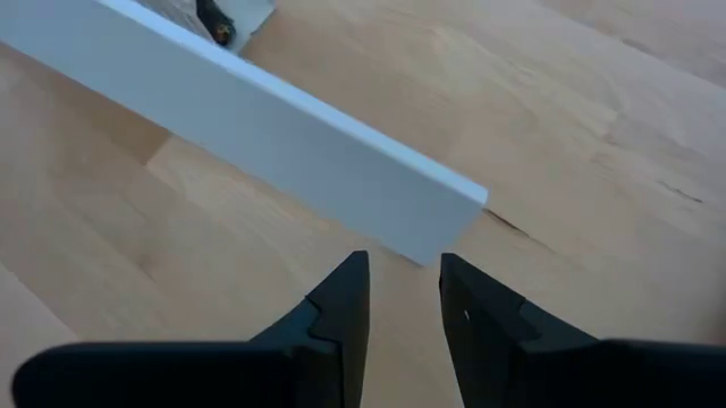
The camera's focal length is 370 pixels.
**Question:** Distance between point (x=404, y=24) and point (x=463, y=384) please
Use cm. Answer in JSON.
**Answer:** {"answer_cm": 22.3}

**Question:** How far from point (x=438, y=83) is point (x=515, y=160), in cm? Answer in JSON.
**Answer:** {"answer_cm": 6.6}

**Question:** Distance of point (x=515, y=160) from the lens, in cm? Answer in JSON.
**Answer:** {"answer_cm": 20.3}

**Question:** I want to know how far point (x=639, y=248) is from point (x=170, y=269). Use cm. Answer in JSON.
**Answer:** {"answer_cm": 24.8}

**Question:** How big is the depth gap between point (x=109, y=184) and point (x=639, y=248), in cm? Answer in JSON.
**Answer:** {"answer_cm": 4.7}

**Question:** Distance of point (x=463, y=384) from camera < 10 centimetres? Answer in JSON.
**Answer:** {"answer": true}

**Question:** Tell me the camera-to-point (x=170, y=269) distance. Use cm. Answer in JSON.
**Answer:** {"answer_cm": 20.6}

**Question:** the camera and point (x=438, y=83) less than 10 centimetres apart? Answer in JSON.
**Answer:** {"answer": false}

